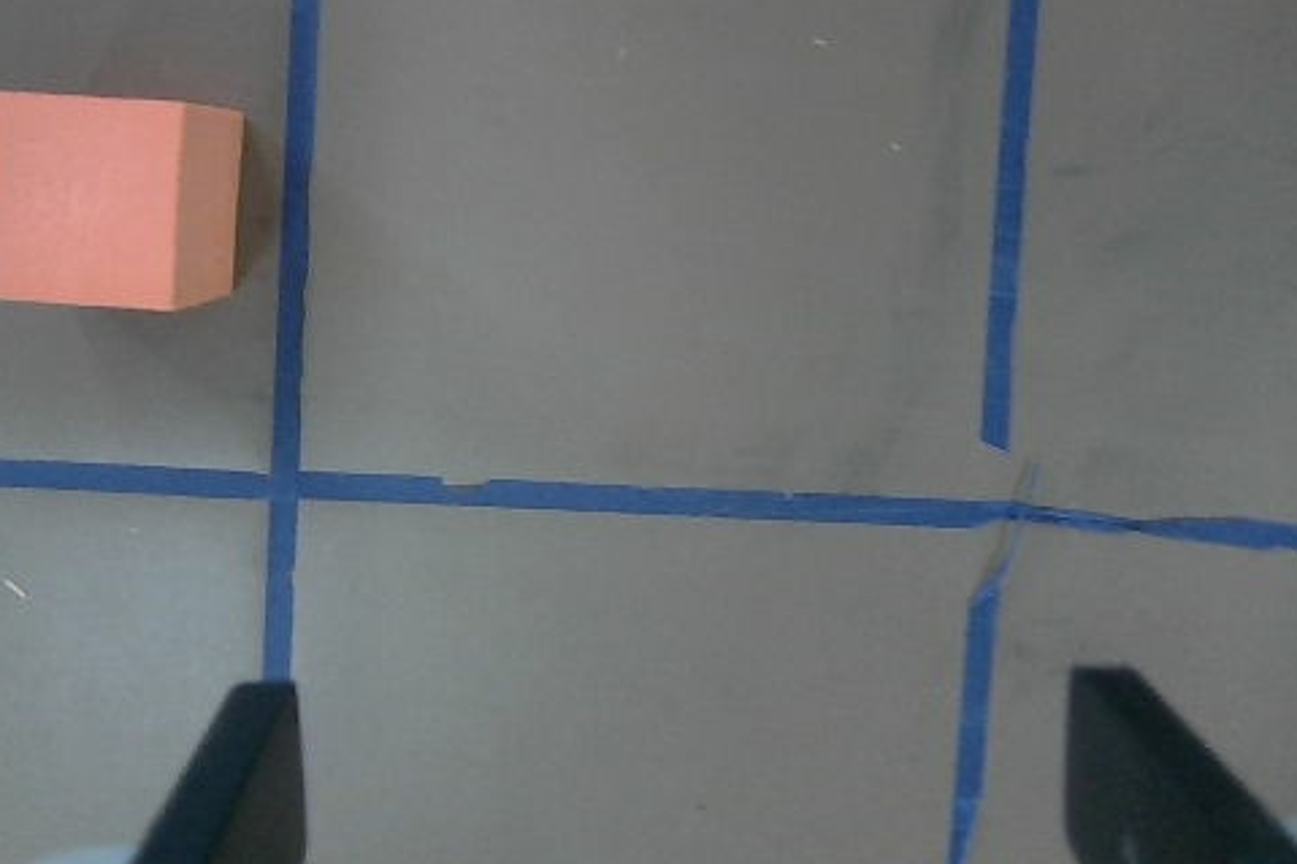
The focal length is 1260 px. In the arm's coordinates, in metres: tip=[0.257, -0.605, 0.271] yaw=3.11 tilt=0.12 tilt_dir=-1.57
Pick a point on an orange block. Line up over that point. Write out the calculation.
Orange block: at (109, 193)
Where the gripper would land: (629, 426)
Offset right in the picture ≈ -0.153 m
Offset up in the picture ≈ 0.080 m
Picture right, in the arm's axes = (cos(yaw), sin(yaw)) = (cos(3.11), sin(3.11)) = (-1.000, 0.032)
Picture up, in the arm's axes = (-sin(yaw), cos(yaw)) = (-0.032, -1.000)
Move = offset right × picture right + offset up × picture up = -0.153 × (-1.000, 0.032) + 0.080 × (-0.032, -1.000) = (0.150, -0.085) m
Goal = tip + move = (0.257, -0.605) + (0.150, -0.085) = (0.407, -0.690) m
Distance to move = √(0.150² + (-0.085)²) = 0.172 m
Lined up before the move (within 0.02 m)? 0.172 ≥ 0.02, so no
